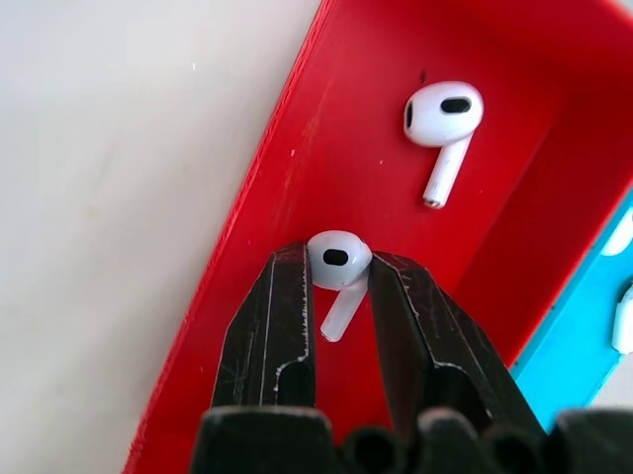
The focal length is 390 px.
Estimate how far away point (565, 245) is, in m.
0.092
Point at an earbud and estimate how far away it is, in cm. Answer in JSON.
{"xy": [445, 111], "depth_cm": 9.0}
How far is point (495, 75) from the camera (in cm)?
10.0
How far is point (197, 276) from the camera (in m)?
0.104
